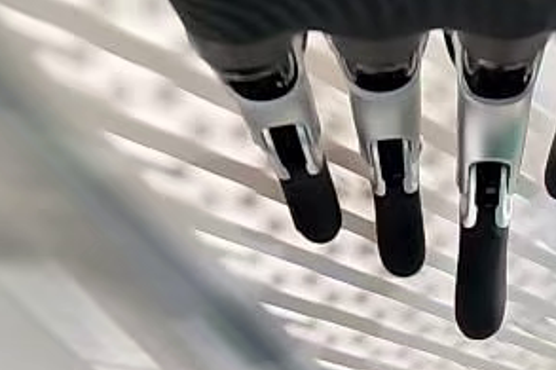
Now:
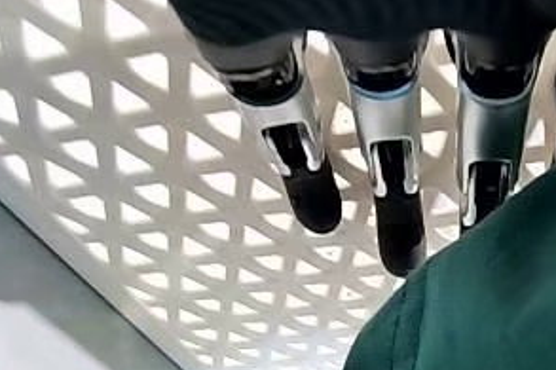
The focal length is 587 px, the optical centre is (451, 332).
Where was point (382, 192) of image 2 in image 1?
on the gripper
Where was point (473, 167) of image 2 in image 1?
on the gripper
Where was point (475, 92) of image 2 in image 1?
on the gripper
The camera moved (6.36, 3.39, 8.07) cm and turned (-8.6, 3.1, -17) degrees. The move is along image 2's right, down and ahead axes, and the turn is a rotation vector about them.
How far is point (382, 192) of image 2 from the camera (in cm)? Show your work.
In image 1: it moves with the camera, so can't triangulate
Depth ≈ 15.4 cm
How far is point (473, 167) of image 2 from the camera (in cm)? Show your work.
In image 1: it moves with the camera, so can't triangulate
Depth ≈ 14.6 cm
